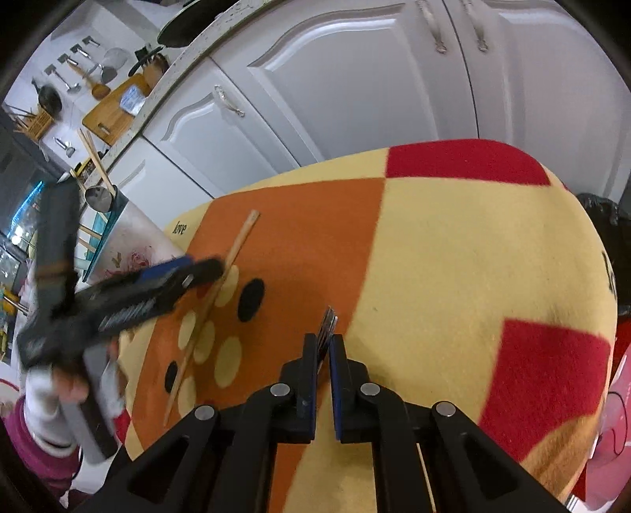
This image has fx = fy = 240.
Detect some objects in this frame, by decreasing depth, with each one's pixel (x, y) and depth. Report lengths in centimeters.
white cabinet: [159, 189], 67.2 cm
white cabinet: [206, 126], 51.4 cm

